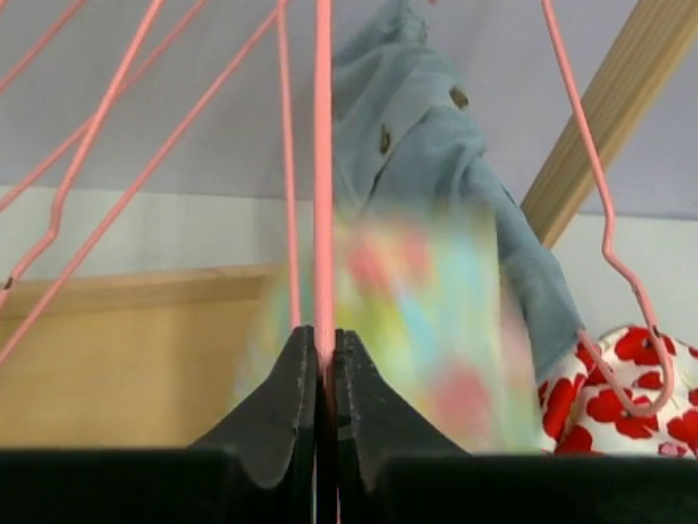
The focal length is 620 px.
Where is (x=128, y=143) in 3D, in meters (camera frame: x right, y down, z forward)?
(-0.255, -0.137, 0.711)

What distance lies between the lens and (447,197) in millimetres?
411

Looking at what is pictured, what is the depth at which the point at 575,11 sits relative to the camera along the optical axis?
2.080 feet

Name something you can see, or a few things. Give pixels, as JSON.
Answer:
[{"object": "hanger", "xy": [325, 119]}]

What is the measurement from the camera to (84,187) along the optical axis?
0.759 m

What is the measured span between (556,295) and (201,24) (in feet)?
1.443

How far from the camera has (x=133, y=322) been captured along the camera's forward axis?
670 mm

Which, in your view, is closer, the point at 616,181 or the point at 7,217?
the point at 7,217

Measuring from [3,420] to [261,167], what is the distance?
39.6 cm

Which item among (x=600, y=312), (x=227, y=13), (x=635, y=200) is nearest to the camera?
(x=227, y=13)

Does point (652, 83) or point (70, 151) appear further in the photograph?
point (70, 151)

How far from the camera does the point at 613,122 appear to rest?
0.435 meters

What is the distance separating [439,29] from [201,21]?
23.8cm

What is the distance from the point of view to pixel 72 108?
66.2cm

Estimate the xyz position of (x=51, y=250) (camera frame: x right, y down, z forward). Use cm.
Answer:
(-34.2, -1.3, 70.2)

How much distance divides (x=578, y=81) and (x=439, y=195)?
1.283 feet

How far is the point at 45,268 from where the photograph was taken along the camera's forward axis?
688 millimetres

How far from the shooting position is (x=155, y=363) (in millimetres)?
648
